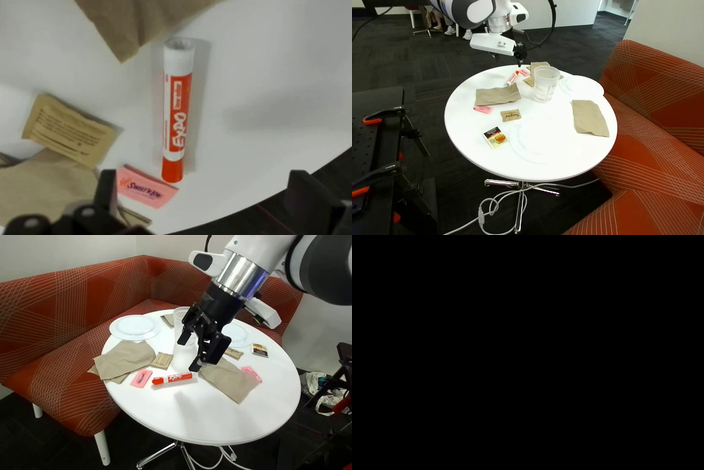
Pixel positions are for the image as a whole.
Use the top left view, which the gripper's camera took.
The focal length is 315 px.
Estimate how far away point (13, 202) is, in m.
0.30
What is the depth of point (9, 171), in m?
0.26
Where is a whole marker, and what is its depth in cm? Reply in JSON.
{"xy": [177, 106], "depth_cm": 21.1}
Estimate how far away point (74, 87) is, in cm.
21.9
